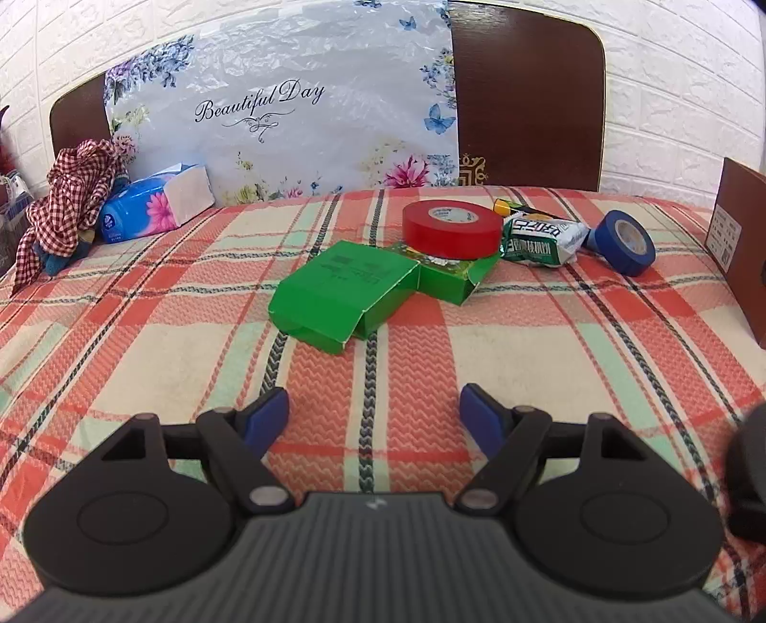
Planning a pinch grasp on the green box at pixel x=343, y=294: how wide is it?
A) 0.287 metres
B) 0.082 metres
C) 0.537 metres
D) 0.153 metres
B) 0.082 metres
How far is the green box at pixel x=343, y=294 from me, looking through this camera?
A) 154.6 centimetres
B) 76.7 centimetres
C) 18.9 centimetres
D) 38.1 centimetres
C) 18.9 centimetres
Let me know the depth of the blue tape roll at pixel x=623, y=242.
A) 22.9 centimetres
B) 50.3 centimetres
A) 22.9 centimetres
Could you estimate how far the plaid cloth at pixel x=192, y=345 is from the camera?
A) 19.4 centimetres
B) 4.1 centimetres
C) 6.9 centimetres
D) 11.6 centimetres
A) 19.4 centimetres
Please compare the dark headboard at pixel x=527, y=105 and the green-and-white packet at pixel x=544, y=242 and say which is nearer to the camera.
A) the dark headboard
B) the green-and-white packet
B) the green-and-white packet
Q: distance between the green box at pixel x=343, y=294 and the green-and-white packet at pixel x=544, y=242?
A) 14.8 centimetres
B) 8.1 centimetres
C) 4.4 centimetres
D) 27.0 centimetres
A) 14.8 centimetres
